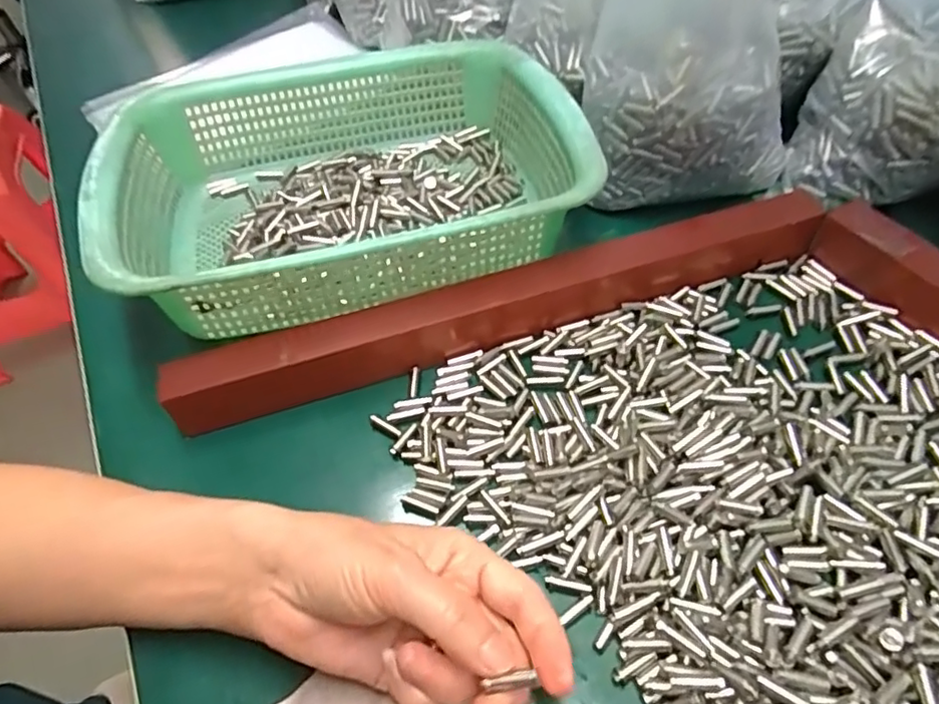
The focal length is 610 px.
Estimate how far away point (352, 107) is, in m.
0.37
